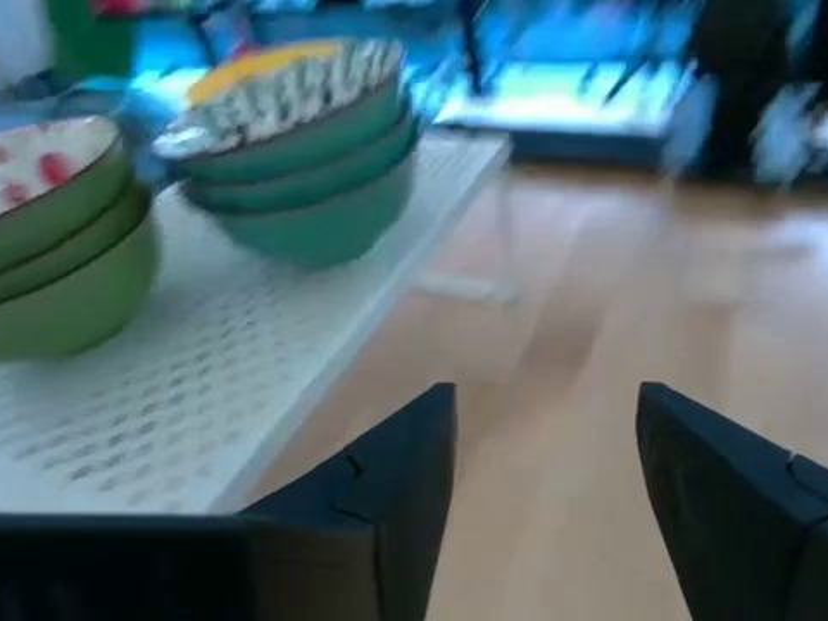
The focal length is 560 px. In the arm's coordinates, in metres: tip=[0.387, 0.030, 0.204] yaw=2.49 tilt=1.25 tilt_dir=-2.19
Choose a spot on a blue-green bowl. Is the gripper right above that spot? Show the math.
Blue-green bowl: at (311, 187)
Spot straight below the gripper: below the picture
Error right in the picture: about -0.084 m
Error up in the picture: about 0.141 m
Picture right, in the arm's axes = (cos(yaw), sin(yaw)) = (cos(2.49), sin(2.49)) = (-0.795, 0.606)
Picture up, in the arm's axes = (-sin(yaw), cos(yaw)) = (-0.606, -0.795)
Move = error right * picture right + error up * picture up = -0.084 * (-0.795, 0.606) + 0.141 * (-0.606, -0.795) = (-0.019, -0.163) m
Target = tip + move = (0.387, 0.030) + (-0.019, -0.163) = (0.368, -0.133) m
Distance to move = sqrt((-0.019)^2 + (-0.163)^2) = 0.164 m
Lined up (within 0.02 m)? 0.164 >= 0.02, so no
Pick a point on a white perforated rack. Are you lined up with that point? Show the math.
White perforated rack: at (145, 425)
Spot straight below the gripper: below the picture
Error right in the picture: about -0.156 m
Error up in the picture: about 0.074 m
Picture right, in the arm's axes = (cos(yaw), sin(yaw)) = (cos(2.49), sin(2.49)) = (-0.795, 0.606)
Picture up, in the arm's axes = (-sin(yaw), cos(yaw)) = (-0.606, -0.795)
Move = error right * picture right + error up * picture up = -0.156 * (-0.795, 0.606) + 0.074 * (-0.606, -0.795) = (0.079, -0.153) m
Target = tip + move = (0.387, 0.030) + (0.079, -0.153) = (0.466, -0.123) m
Distance to move = sqrt(0.079^2 + (-0.153)^2) = 0.172 m
Lined up (within 0.02 m)? 0.172 >= 0.02, so no
